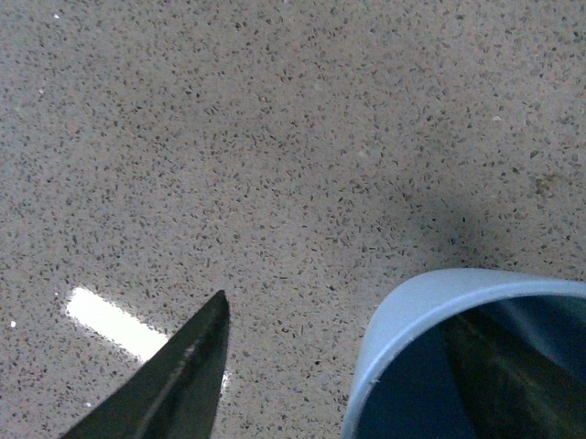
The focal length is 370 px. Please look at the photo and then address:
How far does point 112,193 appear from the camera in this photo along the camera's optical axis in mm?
196

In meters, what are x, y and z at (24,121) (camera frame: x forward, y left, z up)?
(0.207, 0.154, 0.060)

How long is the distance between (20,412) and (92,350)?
5.7 cm

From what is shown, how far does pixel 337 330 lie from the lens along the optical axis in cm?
17.4

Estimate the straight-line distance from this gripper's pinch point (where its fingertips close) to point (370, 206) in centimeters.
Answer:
8.2

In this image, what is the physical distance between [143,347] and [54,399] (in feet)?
0.203

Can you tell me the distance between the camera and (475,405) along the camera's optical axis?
0.082 meters

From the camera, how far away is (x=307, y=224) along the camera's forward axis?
0.177m

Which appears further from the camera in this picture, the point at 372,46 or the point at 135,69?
the point at 135,69

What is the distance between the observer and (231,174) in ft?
0.604

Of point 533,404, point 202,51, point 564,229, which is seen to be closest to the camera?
point 533,404

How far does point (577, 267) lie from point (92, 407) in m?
0.248

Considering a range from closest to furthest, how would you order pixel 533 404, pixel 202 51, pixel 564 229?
pixel 533 404 < pixel 564 229 < pixel 202 51

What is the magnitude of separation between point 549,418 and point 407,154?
0.128 m

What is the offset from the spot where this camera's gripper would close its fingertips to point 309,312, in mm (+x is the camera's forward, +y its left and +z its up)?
(74, 1, -21)

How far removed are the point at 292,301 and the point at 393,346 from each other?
0.110 metres

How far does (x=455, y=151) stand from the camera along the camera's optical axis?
16.8 centimetres

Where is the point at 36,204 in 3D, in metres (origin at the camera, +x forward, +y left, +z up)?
(0.204, 0.144, 0.012)

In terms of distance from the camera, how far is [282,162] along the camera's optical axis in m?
0.180

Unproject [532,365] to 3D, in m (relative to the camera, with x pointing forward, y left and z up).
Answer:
(0.070, -0.046, -0.027)

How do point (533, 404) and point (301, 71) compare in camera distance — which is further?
point (301, 71)

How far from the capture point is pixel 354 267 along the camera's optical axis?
17.3cm

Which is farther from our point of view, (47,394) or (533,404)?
(47,394)

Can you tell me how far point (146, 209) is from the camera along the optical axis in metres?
0.192

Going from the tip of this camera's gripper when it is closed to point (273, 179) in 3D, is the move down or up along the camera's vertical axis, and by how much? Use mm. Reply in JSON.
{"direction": "up", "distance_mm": 44}

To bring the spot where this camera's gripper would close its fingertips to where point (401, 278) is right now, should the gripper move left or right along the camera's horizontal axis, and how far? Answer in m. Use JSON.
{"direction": "right", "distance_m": 0.042}

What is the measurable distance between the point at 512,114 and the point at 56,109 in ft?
0.777
